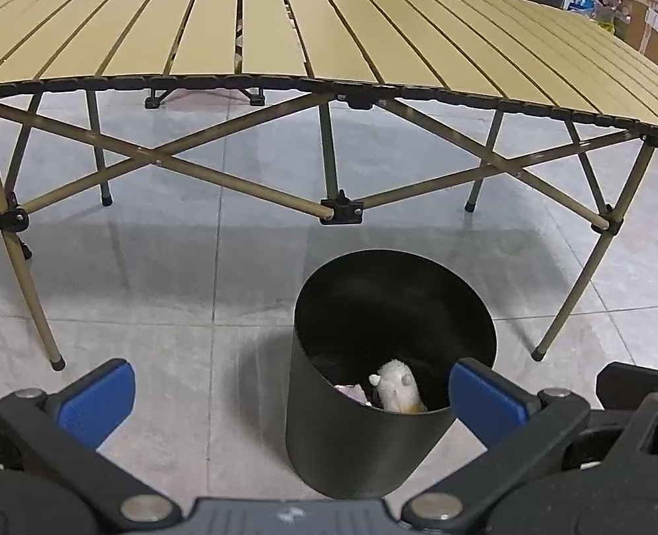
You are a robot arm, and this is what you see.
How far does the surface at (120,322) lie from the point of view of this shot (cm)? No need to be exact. 78 centimetres
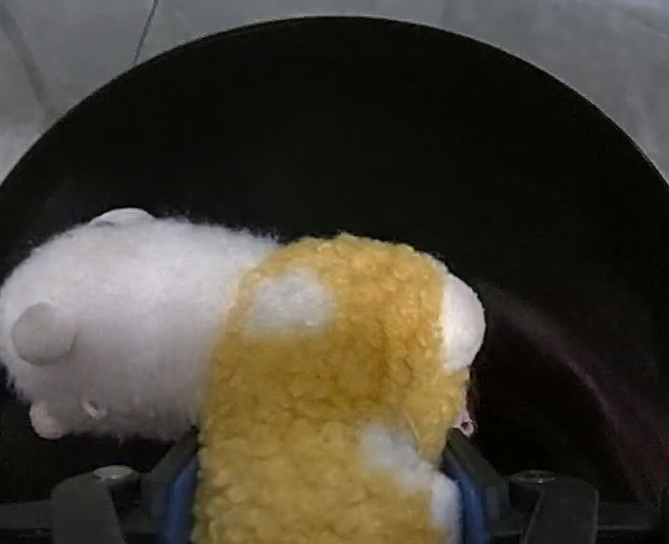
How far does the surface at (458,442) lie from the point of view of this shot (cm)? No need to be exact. 13 centimetres
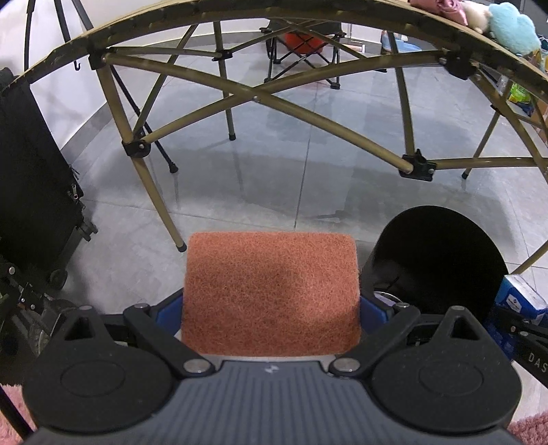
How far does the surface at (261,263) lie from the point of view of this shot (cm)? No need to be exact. 13 centimetres
